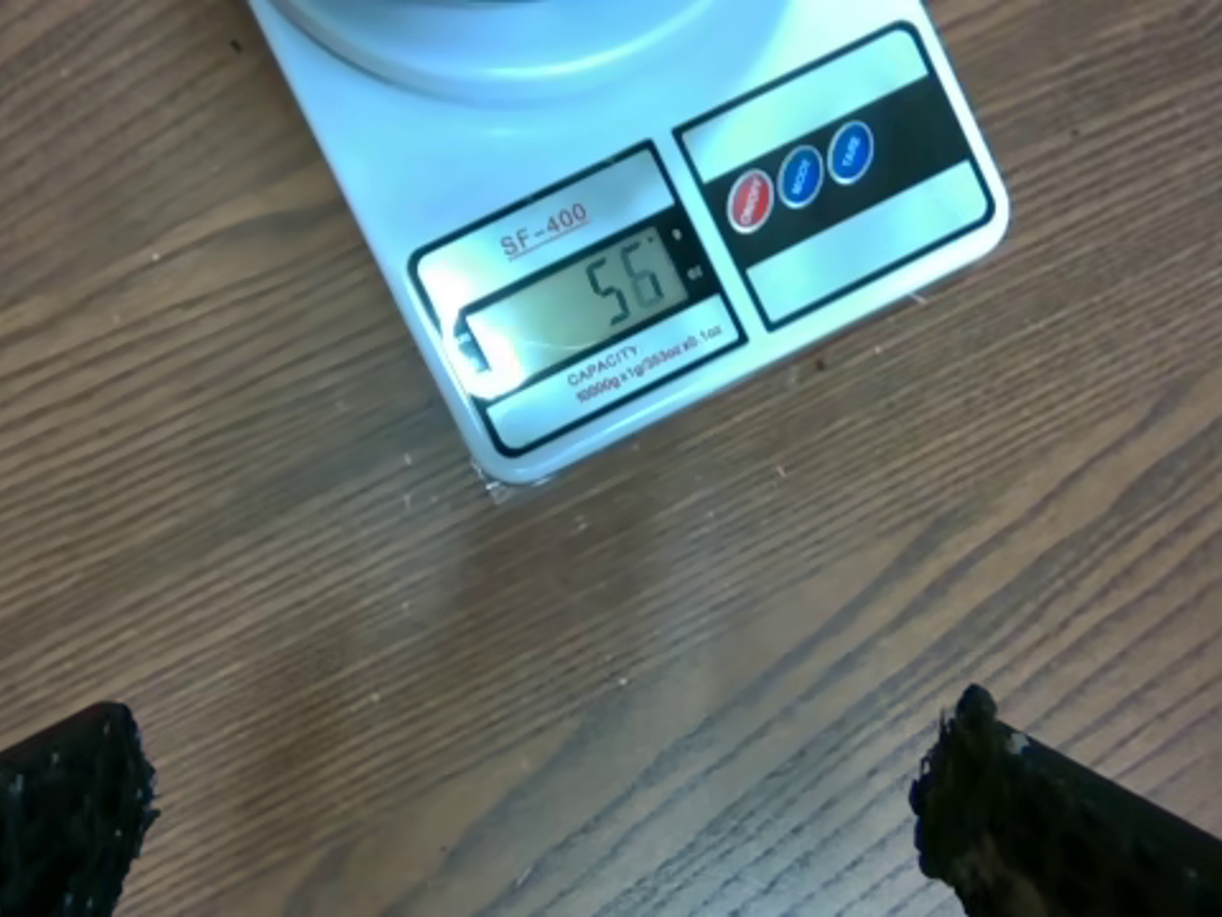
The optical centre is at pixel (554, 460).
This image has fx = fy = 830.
**What is the 3D position of the display relative to the camera, given as x, y, z in centimeters with axes x right, y down, z forward?**
(-0.1, -3.4, 20.3)

